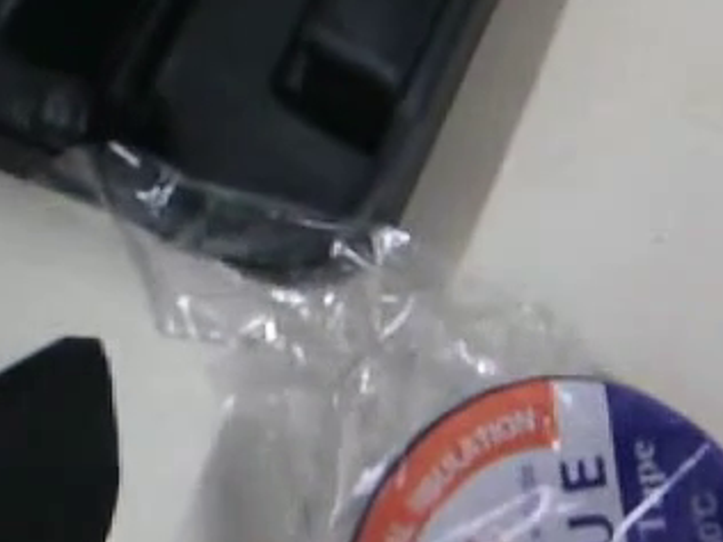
Tell me if point (58, 120) is farther away than point (46, 312). (yes/no)
Answer:
No
Tell me if point (506, 467) is farther away than point (703, 46). (yes/no)
Answer:
No
Kindly provide the distance between point (506, 467) and point (46, 312). (Unit: mm)
Answer:
70 millimetres
Does point (305, 383) sit beyond the 90 millimetres mark from the camera? (yes/no)
Answer:
Yes
Distance of point (113, 97) from the lens? (Unit: mm)
Answer:
151 millimetres
